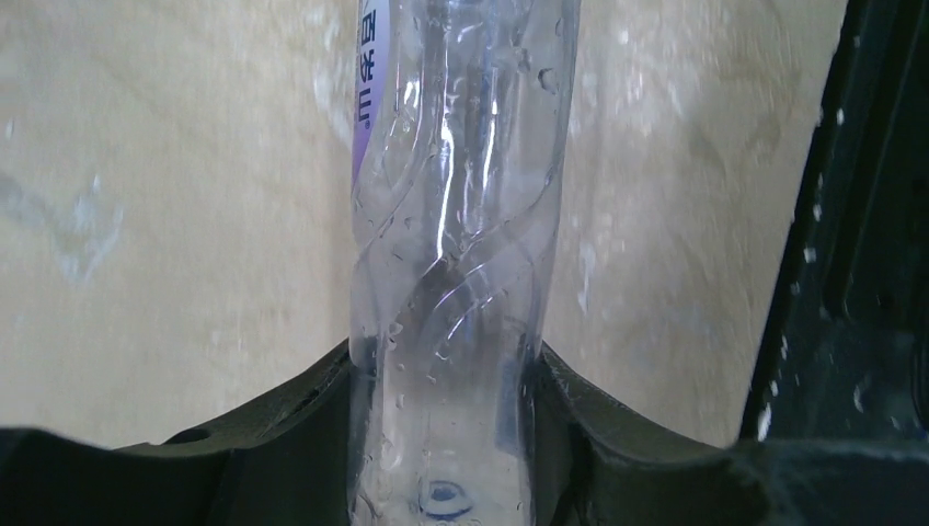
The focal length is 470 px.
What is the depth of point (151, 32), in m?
0.151
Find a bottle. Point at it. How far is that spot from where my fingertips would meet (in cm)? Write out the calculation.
Where the fingertips would meet: pixel (447, 344), depth ≈ 14.8 cm
Bottle: pixel (466, 60), depth ≈ 14.4 cm
Ahead = object depth - fingertip depth = 14.4 - 14.8 = -0.4 cm
Right of the fingertips ≈ 0.6 cm
Down from the fingertips ≈ -8.7 cm
Straight-line distance = sqrt(ahead^2 + right^2 + down^2) = sqrt((-0.4)^2 + 0.6^2 + (-8.7)^2) = 8.7 cm
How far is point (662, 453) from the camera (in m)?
0.061
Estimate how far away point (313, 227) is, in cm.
16.3
